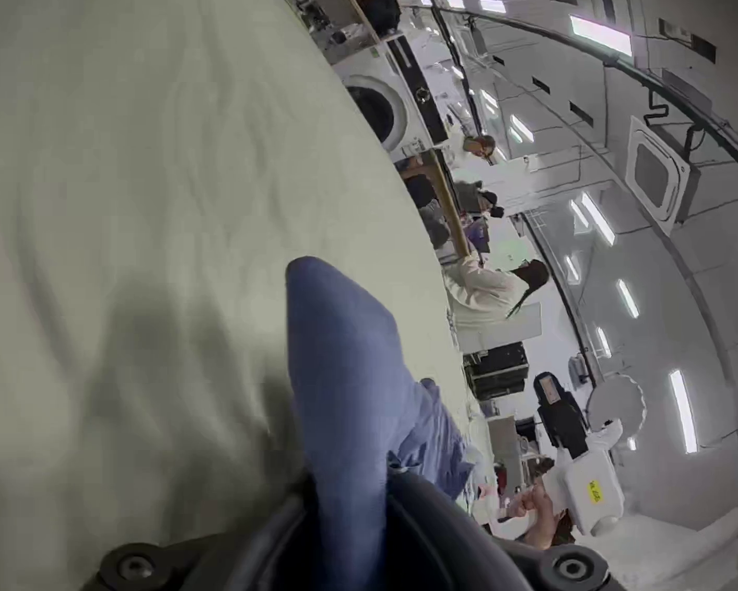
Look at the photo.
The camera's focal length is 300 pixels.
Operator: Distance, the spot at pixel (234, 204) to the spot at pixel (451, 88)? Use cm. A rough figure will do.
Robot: Approximately 870 centimeters.
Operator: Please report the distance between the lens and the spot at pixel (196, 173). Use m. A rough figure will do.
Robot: Approximately 0.15 meters.
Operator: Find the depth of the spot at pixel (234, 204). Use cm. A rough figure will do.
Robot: Approximately 17 centimeters.
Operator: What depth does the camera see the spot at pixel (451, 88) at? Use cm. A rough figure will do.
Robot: Approximately 654 centimeters.
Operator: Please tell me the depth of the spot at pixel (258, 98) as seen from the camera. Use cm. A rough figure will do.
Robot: Approximately 24 centimeters.
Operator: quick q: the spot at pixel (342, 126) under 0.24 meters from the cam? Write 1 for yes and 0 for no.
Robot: 0
